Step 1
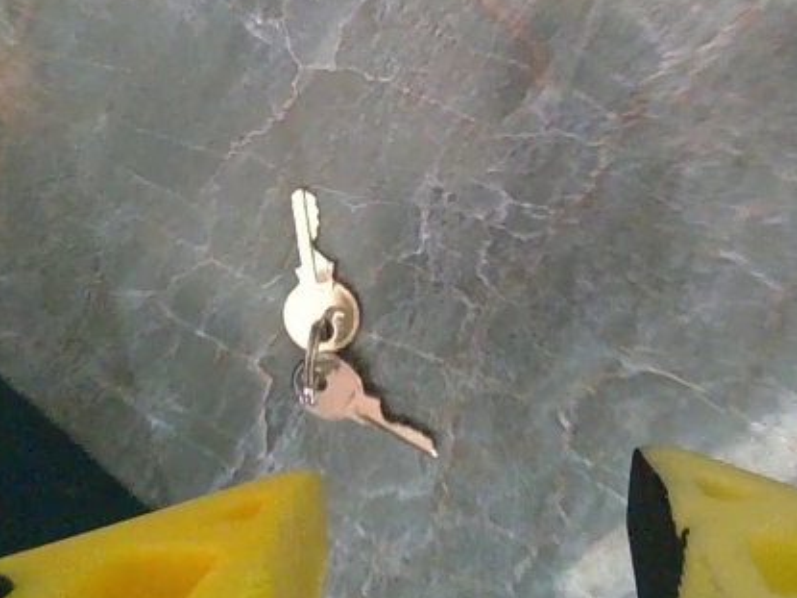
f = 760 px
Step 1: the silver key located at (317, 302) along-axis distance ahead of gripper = 0.050m
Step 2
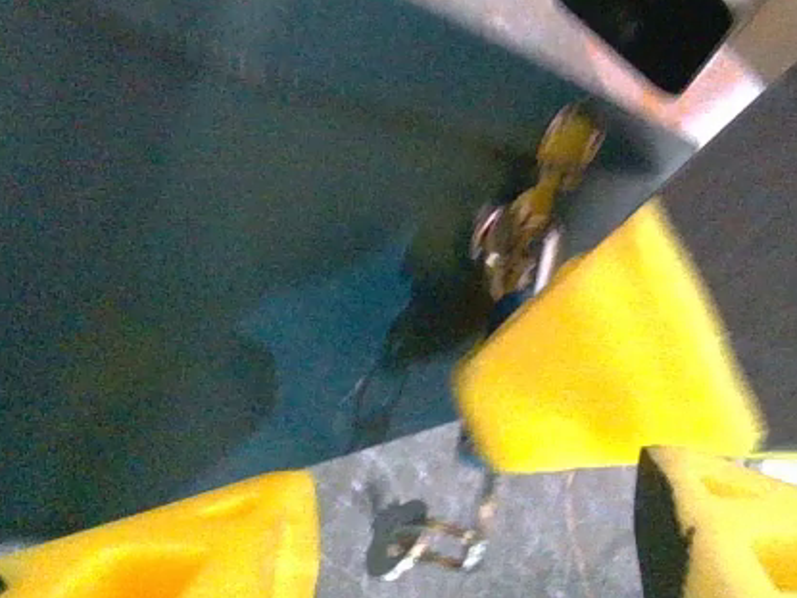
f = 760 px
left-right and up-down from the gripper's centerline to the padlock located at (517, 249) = 0.008m right, 0.004m up
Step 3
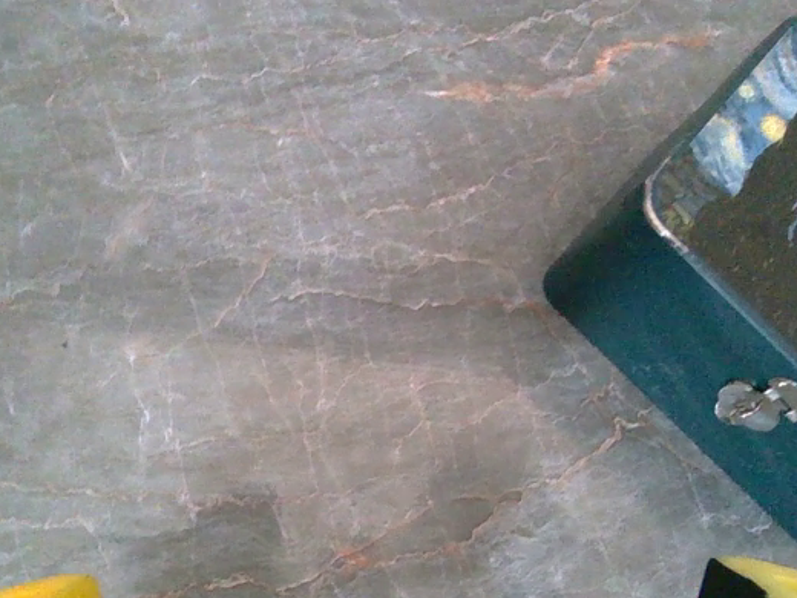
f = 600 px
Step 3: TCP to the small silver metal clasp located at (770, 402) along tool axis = 0.113m
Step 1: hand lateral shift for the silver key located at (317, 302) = 0.030m left
